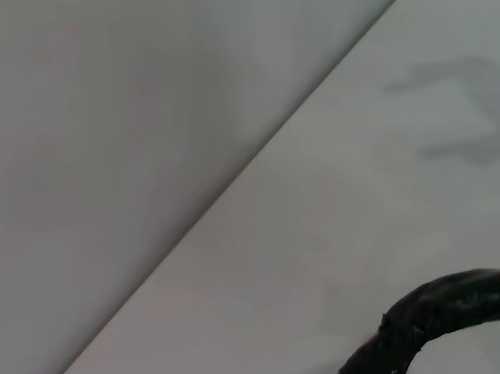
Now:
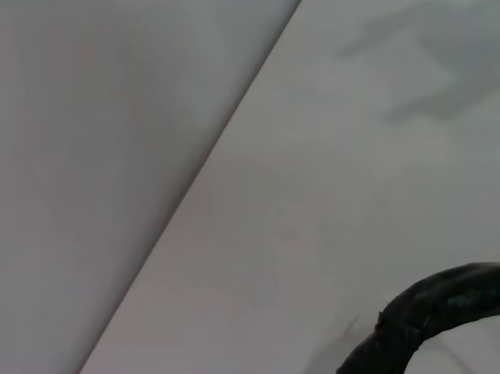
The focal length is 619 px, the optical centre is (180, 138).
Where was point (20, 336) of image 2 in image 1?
[50, 287]
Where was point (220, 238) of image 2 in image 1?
[250, 239]
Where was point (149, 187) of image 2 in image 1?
[190, 178]
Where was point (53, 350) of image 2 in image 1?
[74, 310]
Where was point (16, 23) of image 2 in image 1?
out of view
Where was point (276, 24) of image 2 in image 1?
[332, 57]
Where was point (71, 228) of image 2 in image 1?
[117, 196]
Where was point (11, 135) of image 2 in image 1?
[90, 92]
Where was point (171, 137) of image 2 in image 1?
[220, 137]
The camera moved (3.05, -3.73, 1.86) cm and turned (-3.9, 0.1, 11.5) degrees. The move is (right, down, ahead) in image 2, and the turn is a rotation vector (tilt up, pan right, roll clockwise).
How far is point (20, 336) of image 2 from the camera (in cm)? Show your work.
In image 1: (50, 287)
Lens distortion: small
Corrected for the turn = (50, 287) rotated by (3.9, -0.1, -11.5) degrees = (79, 266)
Parallax in y = 266 - 336 = -70 px
Pixels from centre = 266 - 138 = 128 px
Depth = (focal length * move down - pixels from centre * move ahead) / parallax = (619 * (-3.73) - 128 * 1.86) / (-70) = (-2308.87 - 238.08) / (-70) = -2546.95 / (-70) = 36.4 cm
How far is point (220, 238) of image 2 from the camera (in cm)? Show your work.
In image 1: (250, 239)
Lens distortion: small
Corrected for the turn = (250, 239) rotated by (3.9, -0.1, -11.5) degrees = (263, 181)
Parallax in y = 181 - 238 = -57 px
Pixels from centre = 181 - 138 = 43 px
Depth = (focal length * move down - pixels from centre * move ahead) / parallax = (619 * (-3.73) - 43 * 1.86) / (-57) = (-2308.87 - 79.98) / (-57) = -2388.85 / (-57) = 41.9 cm
